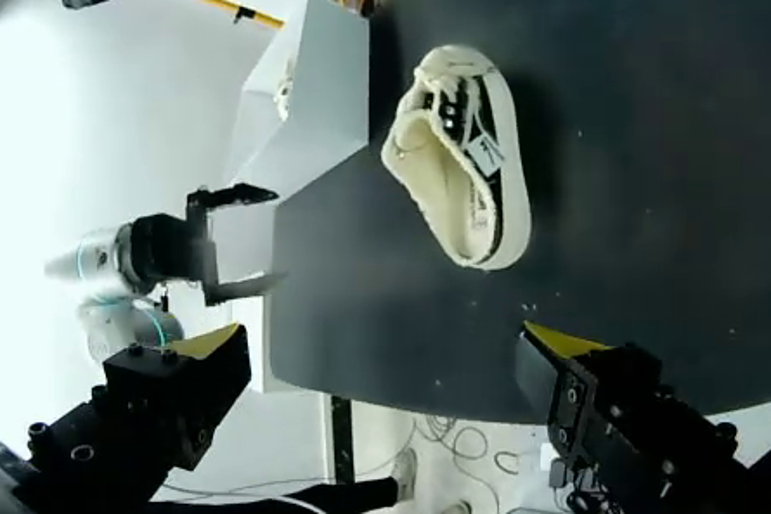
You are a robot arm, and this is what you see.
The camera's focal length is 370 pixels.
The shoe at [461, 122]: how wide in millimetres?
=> 126
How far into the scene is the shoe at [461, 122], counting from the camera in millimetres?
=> 316
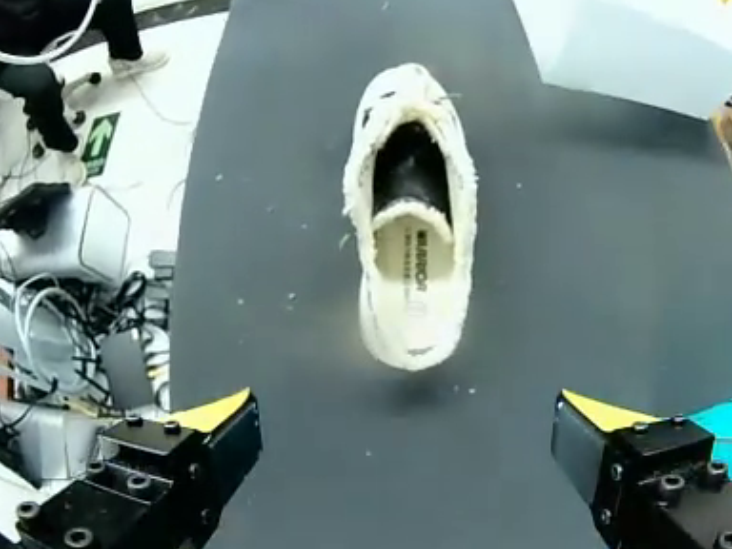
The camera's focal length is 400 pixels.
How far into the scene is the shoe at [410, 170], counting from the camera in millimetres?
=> 291
